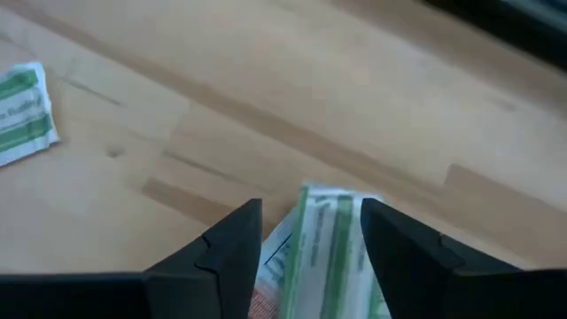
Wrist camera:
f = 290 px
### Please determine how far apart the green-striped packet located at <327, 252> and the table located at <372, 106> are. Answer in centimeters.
It's about 6.9 centimeters.

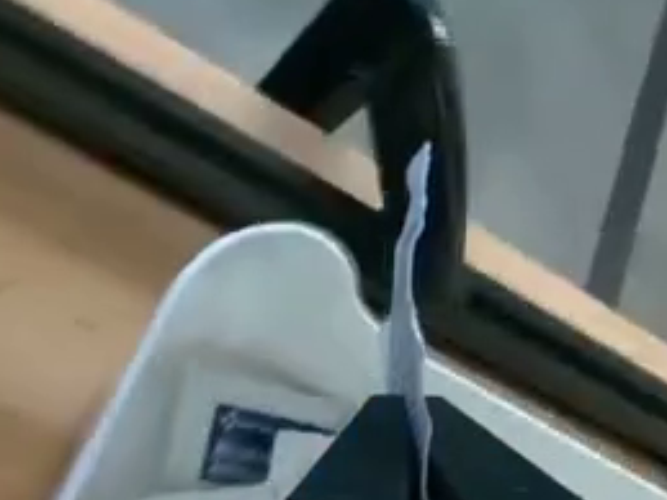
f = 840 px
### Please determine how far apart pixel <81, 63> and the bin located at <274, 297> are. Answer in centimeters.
It's about 8.6 centimeters.

